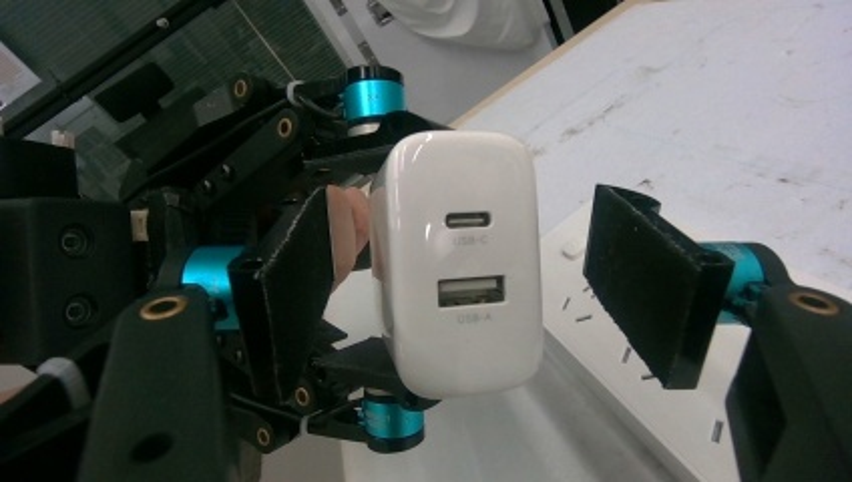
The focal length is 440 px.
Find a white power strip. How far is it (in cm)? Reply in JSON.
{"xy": [676, 416], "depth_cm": 15.3}
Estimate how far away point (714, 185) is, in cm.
26.2
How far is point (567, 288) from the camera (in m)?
0.224
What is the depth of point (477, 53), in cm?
177.2
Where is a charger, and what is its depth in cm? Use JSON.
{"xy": [453, 225], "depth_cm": 8.0}
